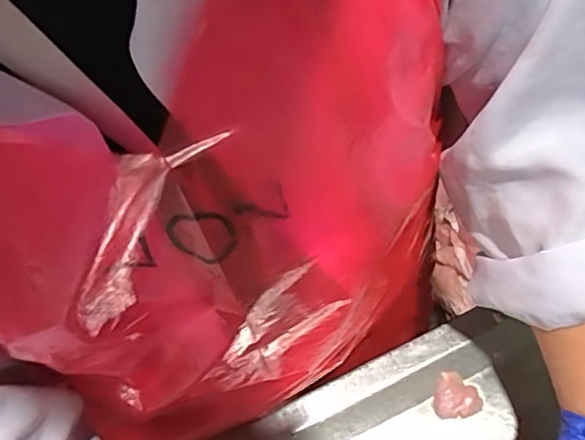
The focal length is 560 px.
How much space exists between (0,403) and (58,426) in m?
0.04

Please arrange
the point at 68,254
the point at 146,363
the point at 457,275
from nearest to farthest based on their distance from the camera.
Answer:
the point at 68,254 < the point at 146,363 < the point at 457,275

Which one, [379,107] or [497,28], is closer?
[379,107]

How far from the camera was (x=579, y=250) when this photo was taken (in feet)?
1.12

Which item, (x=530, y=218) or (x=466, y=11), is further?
(x=530, y=218)

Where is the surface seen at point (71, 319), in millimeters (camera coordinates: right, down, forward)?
(-101, 46, 266)

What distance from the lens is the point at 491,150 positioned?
34.0 cm

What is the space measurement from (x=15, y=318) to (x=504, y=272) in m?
0.30

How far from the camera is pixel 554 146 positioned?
328 millimetres

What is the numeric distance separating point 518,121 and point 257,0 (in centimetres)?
19.3

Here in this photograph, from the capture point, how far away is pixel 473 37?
31.4cm

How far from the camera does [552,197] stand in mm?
349

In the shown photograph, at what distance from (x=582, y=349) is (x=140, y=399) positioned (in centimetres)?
29.4

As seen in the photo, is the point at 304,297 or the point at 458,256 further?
the point at 458,256

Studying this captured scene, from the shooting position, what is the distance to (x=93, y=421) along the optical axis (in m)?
0.45

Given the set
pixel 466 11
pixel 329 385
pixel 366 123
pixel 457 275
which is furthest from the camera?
pixel 457 275

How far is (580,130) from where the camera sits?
32.7cm

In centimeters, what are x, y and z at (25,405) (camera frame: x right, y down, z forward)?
(-16.5, 11.5, 36.1)

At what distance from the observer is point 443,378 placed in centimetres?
50.6

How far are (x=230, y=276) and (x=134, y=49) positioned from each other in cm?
12.2

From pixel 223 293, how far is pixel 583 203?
0.23m

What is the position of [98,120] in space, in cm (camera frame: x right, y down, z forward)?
(-6.9, -3.5, 20.6)

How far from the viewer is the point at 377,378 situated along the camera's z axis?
1.669ft
